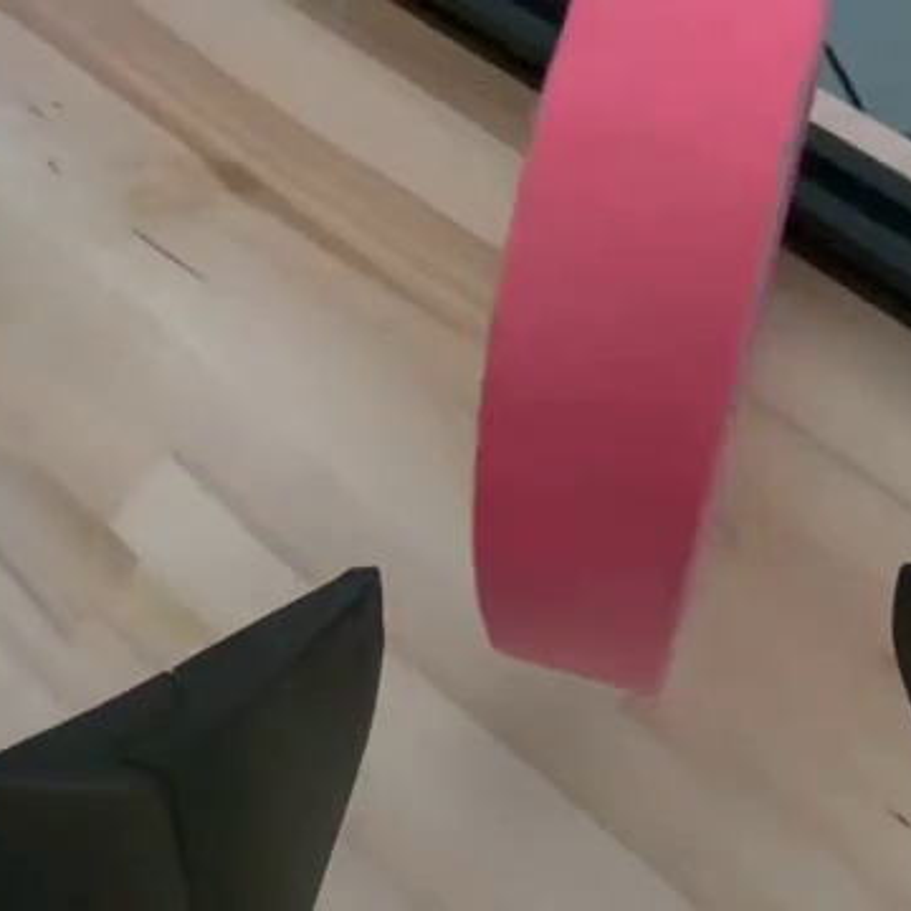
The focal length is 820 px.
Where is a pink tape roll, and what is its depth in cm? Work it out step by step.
Pixel: (636, 330)
Edges: (500, 291), (746, 350)
Apparent span = sqrt((746 - 500)^2 + (350 - 291)^2) = 253 px
Physical span: about 2.5 cm
Distance from the camera = focal length * physical span / apparent span = 820 * 2.5 / 253 = 8.1 cm
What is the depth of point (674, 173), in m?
0.077
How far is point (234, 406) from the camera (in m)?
0.206
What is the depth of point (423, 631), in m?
0.187
